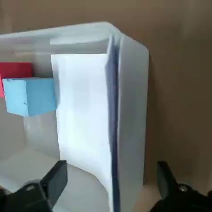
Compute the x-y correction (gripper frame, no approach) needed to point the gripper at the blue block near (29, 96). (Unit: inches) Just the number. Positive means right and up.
-5.7, 2.2

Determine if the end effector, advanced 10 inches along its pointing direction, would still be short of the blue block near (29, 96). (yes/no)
No.

